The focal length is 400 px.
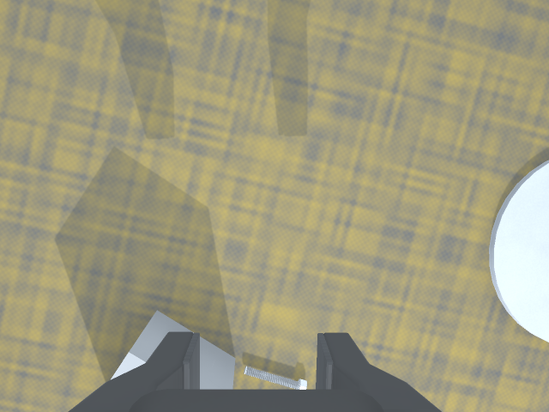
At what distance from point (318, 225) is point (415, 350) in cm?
8.1

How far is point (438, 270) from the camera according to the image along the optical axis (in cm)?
19.9

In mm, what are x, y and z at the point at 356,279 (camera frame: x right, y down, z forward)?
(40, 36, 197)

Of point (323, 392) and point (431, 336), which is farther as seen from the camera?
point (431, 336)

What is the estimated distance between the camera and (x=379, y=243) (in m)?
0.196

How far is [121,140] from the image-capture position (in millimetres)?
185

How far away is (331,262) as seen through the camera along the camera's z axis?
0.196 metres

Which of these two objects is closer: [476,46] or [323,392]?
[323,392]

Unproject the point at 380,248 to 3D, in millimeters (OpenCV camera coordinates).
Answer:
(52, 21, 197)

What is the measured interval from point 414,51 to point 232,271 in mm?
135

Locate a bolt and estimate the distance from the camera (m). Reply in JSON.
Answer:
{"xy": [275, 378], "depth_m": 0.195}

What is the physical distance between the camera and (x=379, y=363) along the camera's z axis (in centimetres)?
20.2

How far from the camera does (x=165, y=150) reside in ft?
0.612

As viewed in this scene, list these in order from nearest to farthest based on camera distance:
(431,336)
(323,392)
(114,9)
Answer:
(323,392) < (114,9) < (431,336)

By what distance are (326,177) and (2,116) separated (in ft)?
0.492

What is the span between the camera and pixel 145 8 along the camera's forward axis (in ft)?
0.593

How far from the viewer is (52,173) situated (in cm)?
18.5

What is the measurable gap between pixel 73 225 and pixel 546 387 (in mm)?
250
